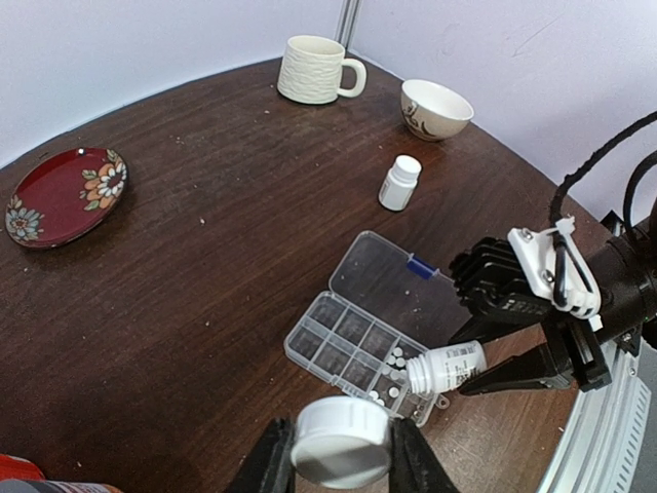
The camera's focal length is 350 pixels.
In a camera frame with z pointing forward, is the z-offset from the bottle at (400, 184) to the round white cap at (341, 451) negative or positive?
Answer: negative
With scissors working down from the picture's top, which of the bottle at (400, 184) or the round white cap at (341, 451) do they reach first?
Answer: the bottle
